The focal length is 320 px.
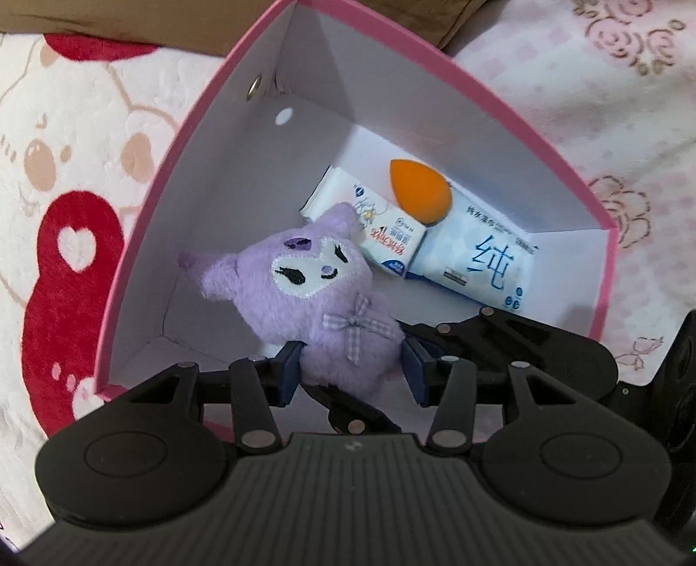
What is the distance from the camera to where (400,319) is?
249mm

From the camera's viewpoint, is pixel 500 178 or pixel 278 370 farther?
pixel 500 178

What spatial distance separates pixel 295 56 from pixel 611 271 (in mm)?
279

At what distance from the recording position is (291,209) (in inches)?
8.70

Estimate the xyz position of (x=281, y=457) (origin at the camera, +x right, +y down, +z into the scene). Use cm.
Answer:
(-1.4, 3.7, 5.5)

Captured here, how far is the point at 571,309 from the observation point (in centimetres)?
22.3

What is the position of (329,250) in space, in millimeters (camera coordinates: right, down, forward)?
(-12, -10, 166)

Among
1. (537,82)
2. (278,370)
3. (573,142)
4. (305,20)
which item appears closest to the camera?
(278,370)

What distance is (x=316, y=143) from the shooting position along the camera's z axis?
0.743 ft

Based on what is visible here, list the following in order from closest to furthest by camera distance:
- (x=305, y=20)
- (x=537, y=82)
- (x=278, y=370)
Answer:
1. (x=278, y=370)
2. (x=305, y=20)
3. (x=537, y=82)

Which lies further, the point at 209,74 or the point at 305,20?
the point at 209,74

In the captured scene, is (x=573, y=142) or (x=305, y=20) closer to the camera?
(x=305, y=20)

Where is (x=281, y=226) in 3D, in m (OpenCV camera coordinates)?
(-0.048, -0.029, 0.219)

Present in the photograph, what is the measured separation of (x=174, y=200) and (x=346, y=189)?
116mm

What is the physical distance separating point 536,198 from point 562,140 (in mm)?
54

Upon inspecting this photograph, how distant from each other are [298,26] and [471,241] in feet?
0.66

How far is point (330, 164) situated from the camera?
23.0cm

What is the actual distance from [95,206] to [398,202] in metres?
0.22

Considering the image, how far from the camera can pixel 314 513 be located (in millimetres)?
42

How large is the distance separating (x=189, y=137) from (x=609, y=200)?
0.977 ft

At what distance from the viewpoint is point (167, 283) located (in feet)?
0.56

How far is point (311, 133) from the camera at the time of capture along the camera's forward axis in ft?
0.74

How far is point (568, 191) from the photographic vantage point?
0.20 metres
